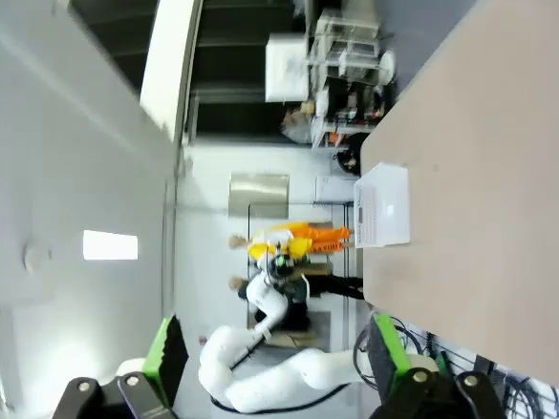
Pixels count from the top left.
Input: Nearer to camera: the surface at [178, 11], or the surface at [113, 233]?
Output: The surface at [113, 233]
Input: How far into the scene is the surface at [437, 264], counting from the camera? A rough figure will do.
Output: ~0.7 m
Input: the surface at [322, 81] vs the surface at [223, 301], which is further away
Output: The surface at [223, 301]
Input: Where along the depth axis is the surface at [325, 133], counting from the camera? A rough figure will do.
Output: ~3.5 m
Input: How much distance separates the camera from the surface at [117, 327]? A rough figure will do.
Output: ~2.8 m
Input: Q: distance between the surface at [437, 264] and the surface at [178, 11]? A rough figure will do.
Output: ~4.6 m
